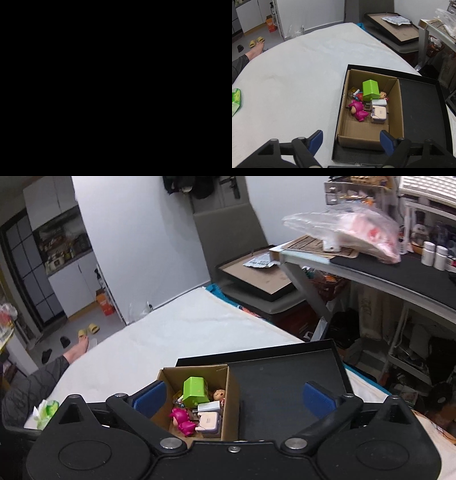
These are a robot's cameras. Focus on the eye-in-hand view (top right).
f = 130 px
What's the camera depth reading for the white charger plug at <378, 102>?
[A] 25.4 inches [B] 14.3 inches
B
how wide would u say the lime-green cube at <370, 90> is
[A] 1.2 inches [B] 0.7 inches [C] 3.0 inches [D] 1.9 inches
D
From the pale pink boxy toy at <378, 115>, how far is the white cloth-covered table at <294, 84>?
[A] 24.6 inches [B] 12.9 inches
B
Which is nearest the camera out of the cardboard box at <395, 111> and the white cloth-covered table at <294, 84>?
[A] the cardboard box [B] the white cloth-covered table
A
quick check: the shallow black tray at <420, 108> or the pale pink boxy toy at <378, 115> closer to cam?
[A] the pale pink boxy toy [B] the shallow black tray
A
